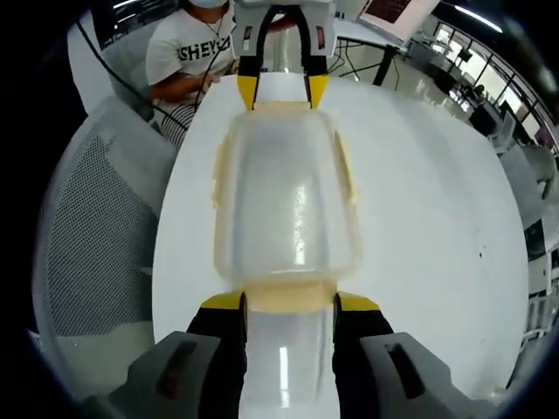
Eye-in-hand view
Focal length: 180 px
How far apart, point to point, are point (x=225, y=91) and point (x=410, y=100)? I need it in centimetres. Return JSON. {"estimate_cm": 53.4}
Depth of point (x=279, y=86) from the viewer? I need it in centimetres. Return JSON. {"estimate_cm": 35.6}
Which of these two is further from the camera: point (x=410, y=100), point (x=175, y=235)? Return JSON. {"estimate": "point (x=410, y=100)"}
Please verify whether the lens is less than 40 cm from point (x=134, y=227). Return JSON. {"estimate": true}
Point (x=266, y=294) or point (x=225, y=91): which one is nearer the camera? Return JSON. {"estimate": "point (x=266, y=294)"}
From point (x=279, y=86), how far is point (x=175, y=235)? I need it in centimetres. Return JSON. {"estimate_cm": 37.4}
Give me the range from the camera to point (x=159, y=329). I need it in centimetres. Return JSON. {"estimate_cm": 16.7}
